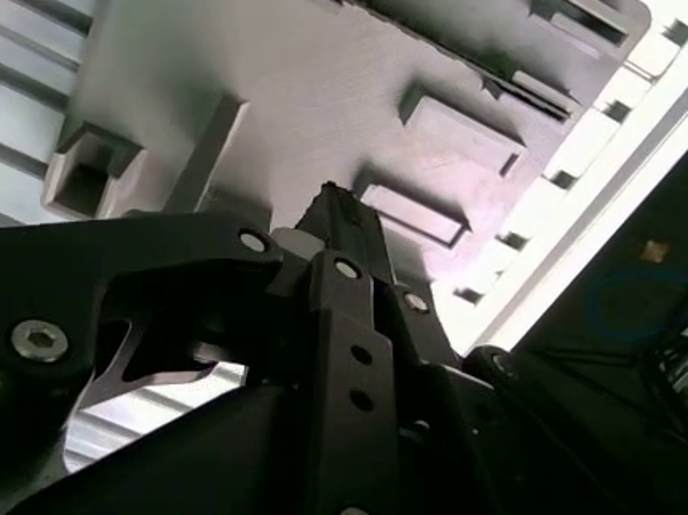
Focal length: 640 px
(1) Is the point at <586, 136> or is the point at <359, 361> the farther one from the camera?
Solution: point at <586, 136>
(2) Which sits further from the lens, the point at <388, 367> or the point at <19, 372>?
Solution: point at <388, 367>
(3) Which has the larger depth value, the point at <350, 39> or the point at <8, 349>?
Solution: point at <350, 39>
(4) Looking at this photo, what's the depth of the point at <502, 298> (centimetres)?
Solution: 36.0
(5) Measure the point at <359, 361> to the point at <502, 298>, straight line. Give it in centimetres.
Solution: 27.4
